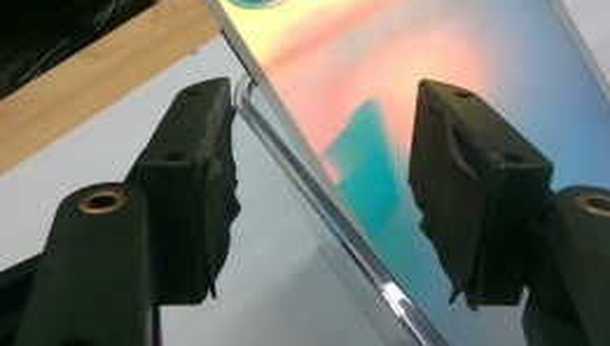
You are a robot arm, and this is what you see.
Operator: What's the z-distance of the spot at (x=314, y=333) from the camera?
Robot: 15.6 centimeters
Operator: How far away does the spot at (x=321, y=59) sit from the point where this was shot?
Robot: 11.8 centimeters
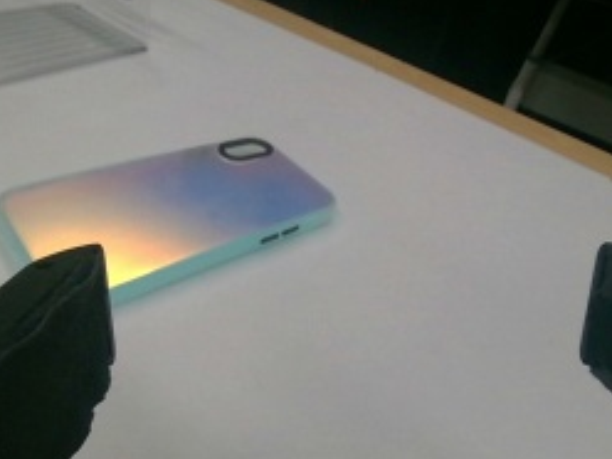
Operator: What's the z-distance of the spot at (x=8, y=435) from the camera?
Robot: 6.1 centimeters
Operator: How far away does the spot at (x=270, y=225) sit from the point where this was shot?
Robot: 25.4 centimeters
